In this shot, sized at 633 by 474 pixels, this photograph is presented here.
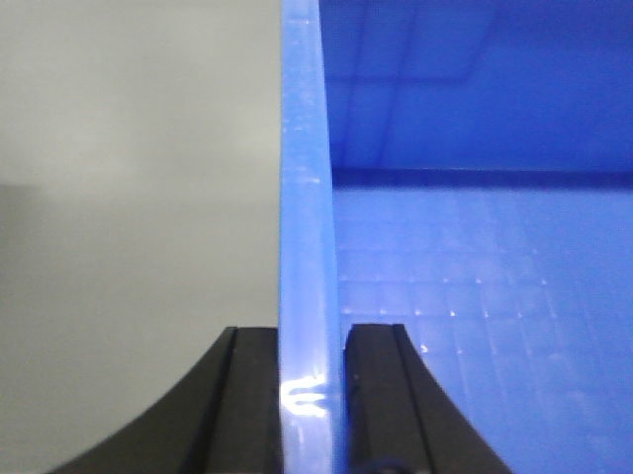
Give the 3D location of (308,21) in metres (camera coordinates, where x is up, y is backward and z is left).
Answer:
(0.080, -0.203, -0.001)

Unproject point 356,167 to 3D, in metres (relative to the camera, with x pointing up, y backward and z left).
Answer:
(0.035, -0.355, -0.037)

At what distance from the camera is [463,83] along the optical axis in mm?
294

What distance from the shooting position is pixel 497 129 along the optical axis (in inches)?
12.86

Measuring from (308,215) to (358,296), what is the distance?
0.163 metres

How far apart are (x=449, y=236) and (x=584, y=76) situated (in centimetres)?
12.3

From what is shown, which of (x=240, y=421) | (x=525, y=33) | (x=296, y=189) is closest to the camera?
(x=240, y=421)

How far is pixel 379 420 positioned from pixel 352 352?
2.2cm

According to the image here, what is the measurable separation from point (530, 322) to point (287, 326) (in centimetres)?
23.4

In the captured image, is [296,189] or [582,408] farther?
[582,408]

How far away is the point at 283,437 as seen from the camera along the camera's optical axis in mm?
90

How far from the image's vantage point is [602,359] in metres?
0.286

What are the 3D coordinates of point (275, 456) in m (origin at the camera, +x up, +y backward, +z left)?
(-0.040, -0.081, 0.005)

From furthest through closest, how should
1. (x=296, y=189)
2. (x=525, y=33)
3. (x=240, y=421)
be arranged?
(x=525, y=33) > (x=296, y=189) > (x=240, y=421)

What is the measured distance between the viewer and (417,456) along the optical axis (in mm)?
74

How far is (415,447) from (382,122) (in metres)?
0.262

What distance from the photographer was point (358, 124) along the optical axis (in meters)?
0.318

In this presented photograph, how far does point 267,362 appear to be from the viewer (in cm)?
10.1

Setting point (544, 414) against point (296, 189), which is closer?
point (296, 189)

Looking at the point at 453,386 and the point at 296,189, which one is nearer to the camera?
the point at 296,189

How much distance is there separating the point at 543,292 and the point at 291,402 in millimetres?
261

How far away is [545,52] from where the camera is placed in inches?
10.90

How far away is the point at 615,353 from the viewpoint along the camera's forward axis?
0.948ft
